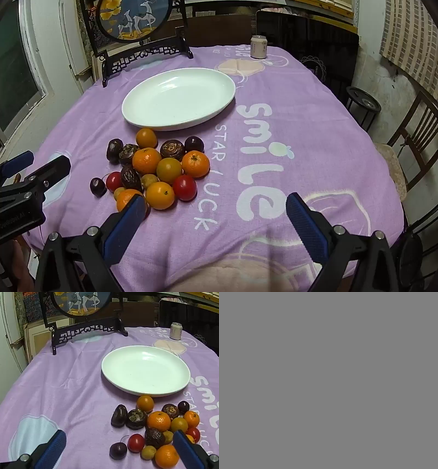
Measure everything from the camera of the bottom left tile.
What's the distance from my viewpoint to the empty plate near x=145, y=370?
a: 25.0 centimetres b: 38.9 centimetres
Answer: b
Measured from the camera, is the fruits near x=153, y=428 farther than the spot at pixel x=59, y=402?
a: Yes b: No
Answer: b
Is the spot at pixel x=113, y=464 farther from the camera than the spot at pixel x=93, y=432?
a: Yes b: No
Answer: b
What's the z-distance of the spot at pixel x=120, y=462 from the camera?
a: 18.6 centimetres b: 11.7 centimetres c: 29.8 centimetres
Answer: a
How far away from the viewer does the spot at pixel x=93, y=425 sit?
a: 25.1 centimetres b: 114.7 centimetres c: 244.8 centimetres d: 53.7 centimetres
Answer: a
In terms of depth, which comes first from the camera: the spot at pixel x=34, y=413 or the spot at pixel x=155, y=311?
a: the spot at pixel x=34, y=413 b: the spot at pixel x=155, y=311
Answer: a
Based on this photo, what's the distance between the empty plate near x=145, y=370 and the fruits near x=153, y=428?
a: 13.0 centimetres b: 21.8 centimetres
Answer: b
